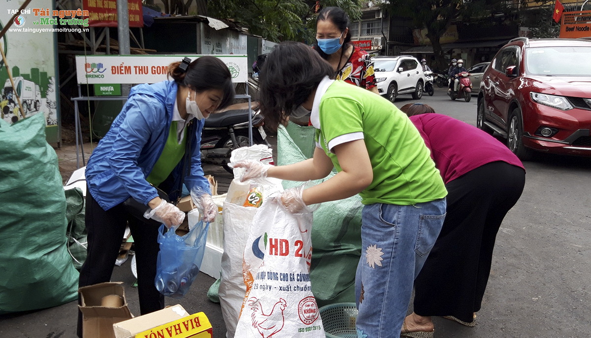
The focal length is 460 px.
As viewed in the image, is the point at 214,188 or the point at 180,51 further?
the point at 180,51

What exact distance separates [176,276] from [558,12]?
914 inches

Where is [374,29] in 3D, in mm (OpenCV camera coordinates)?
(5709, -10147, 33500)

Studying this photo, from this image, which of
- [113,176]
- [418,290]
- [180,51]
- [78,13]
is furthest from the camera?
[180,51]

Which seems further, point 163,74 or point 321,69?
point 163,74

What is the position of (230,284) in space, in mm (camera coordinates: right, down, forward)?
(-330, 589, 2352)

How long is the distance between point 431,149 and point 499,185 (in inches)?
15.0

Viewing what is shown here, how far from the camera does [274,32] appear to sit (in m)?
11.9

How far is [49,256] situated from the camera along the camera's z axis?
2.53m

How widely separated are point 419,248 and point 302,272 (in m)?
0.45

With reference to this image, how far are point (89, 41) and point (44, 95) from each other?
1787 millimetres

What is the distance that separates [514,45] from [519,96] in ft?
4.79

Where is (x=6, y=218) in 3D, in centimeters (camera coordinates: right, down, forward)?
(-149, 25, 237)

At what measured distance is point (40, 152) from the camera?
2508mm

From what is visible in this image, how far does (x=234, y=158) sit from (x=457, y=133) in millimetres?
1135

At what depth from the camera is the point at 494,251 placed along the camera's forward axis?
11.8 ft

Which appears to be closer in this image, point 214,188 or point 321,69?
point 321,69

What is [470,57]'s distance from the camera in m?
27.3

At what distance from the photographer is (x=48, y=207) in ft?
8.20

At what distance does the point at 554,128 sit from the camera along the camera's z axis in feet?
18.2

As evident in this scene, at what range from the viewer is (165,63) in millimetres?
4520

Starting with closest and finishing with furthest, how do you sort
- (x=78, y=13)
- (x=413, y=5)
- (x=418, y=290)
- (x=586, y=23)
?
(x=418, y=290) → (x=78, y=13) → (x=586, y=23) → (x=413, y=5)

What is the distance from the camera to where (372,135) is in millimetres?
1514
